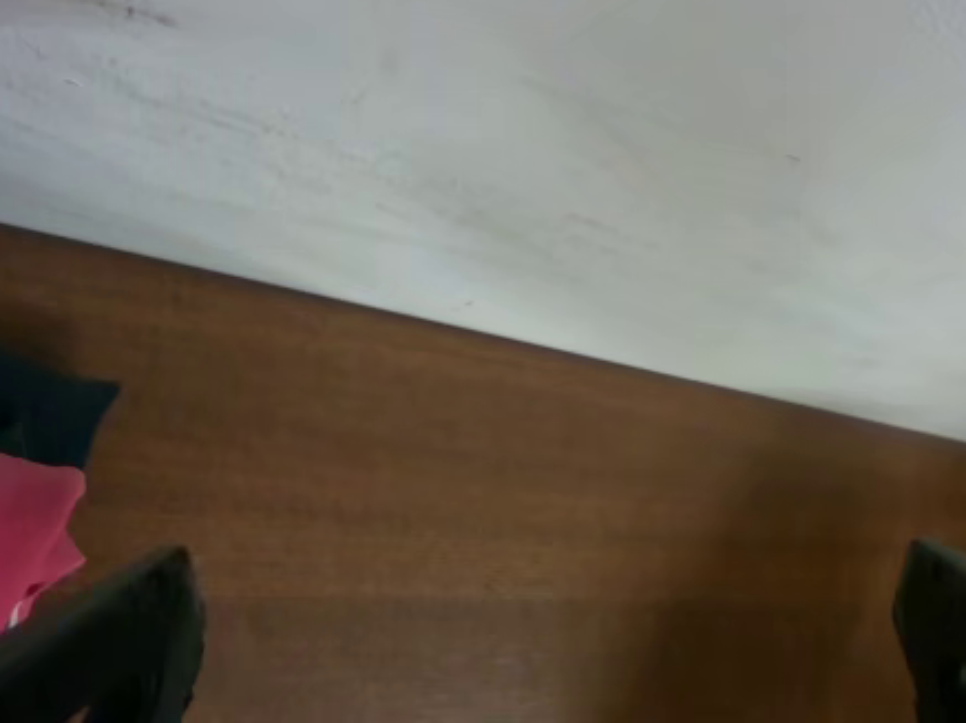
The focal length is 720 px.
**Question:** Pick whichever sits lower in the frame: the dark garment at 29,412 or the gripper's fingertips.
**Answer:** The gripper's fingertips are lower in the frame.

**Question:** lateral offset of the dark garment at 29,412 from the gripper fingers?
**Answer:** The lateral move that lines the hand up with the dark garment at 29,412 is 196 mm left.

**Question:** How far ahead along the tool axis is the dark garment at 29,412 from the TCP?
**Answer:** Measured along the approach axis, the fingertips are short of the dark garment at 29,412 by 154 mm.

